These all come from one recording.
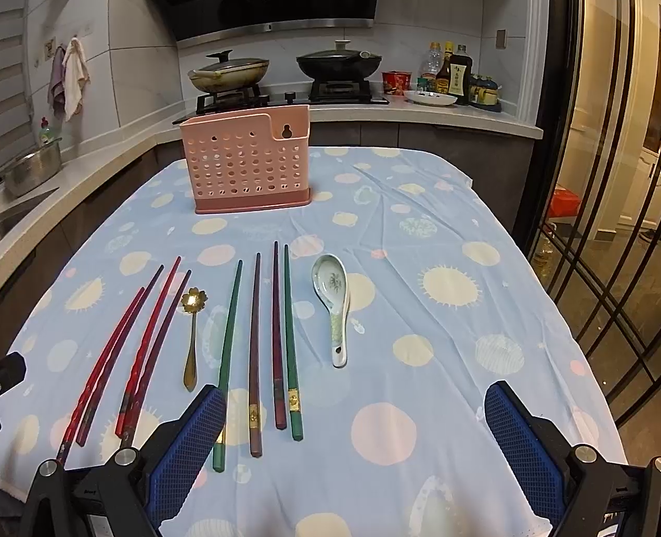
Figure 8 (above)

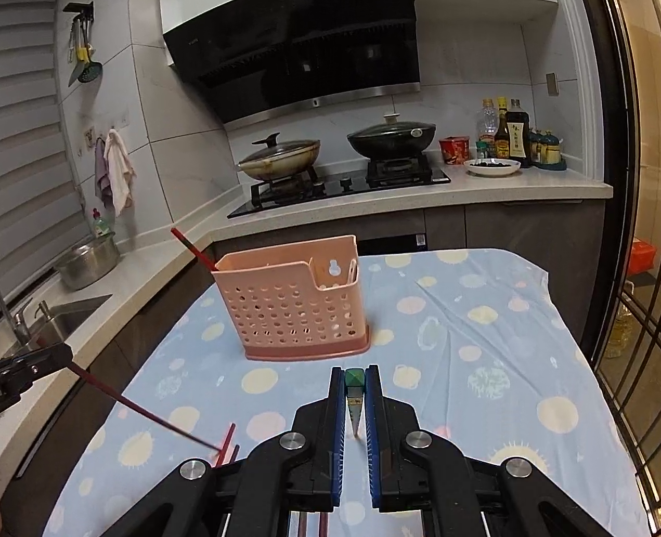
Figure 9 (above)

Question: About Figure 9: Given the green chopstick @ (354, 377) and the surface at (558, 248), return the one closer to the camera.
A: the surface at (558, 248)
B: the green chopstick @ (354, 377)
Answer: B

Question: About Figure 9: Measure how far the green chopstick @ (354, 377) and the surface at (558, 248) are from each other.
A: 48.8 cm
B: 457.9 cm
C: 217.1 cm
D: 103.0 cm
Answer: D

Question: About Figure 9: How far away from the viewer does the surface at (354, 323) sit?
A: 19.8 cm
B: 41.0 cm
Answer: B

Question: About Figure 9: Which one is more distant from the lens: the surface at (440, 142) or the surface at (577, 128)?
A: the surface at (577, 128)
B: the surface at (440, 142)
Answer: B

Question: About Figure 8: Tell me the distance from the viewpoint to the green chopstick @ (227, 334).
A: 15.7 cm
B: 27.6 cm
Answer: B

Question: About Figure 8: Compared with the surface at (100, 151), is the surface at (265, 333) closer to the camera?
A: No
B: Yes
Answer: B

